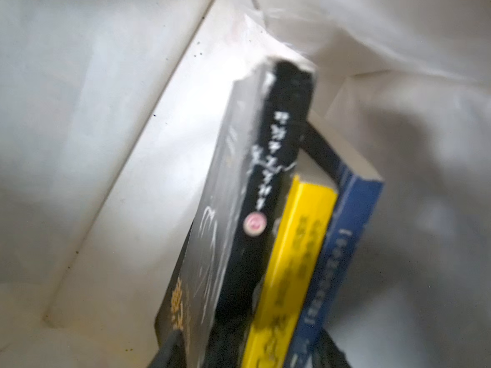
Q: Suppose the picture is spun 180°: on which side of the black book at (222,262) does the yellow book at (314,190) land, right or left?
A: left
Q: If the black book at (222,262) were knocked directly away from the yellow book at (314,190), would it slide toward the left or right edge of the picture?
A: left
